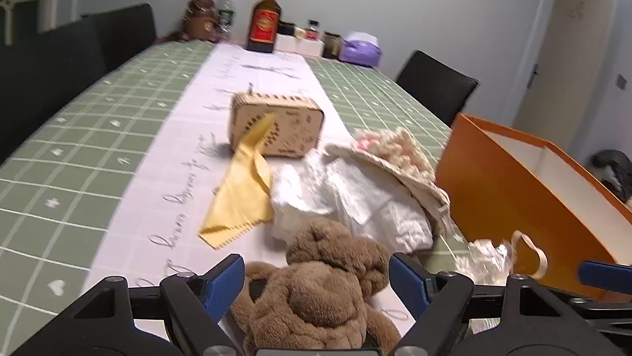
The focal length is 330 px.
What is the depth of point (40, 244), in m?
0.200
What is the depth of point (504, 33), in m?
1.246
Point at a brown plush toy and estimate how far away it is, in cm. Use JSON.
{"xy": [309, 305], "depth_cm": 16.9}
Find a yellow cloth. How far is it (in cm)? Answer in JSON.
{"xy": [240, 204], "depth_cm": 31.5}
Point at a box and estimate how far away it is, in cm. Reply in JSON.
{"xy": [296, 130], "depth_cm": 40.4}
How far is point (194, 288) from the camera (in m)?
0.099
